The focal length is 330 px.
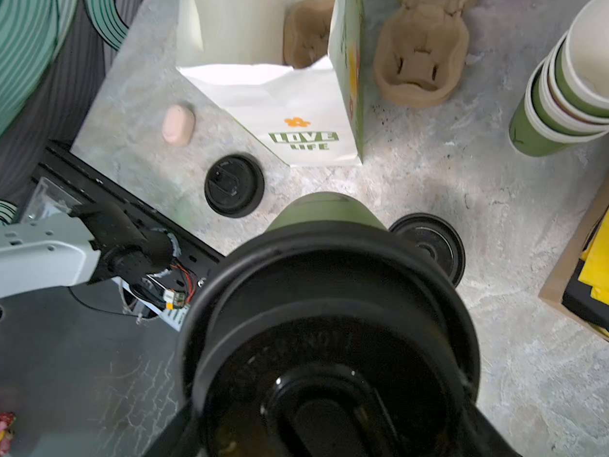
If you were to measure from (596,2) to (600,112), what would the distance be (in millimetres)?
76

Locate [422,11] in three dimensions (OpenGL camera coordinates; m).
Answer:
(0.145, 0.249, -0.382)

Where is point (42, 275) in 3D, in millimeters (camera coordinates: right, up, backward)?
(-260, -44, -349)

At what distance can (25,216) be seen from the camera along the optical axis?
627 mm

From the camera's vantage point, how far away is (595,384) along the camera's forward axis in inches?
14.27

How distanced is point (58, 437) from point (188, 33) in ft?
2.110

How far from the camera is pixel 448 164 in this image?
16.68 inches

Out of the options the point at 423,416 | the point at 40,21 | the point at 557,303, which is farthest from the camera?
the point at 40,21

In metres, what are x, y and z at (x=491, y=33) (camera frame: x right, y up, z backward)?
(0.253, 0.246, -0.416)

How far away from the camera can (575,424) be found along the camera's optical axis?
366 millimetres

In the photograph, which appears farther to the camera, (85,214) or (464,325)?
(85,214)

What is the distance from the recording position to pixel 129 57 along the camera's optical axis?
0.588 meters

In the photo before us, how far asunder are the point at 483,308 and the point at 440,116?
24.2cm

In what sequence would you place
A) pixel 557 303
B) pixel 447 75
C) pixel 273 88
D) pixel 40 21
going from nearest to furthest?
pixel 273 88
pixel 557 303
pixel 447 75
pixel 40 21

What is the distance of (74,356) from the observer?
578 mm

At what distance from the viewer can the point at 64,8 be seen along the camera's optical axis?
0.550m

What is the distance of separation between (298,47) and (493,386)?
1.602 feet

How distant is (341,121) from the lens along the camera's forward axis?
0.973 ft

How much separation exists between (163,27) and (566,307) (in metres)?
0.709

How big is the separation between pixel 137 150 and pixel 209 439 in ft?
1.902

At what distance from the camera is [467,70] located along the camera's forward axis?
0.423 m

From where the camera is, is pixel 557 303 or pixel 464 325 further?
pixel 557 303
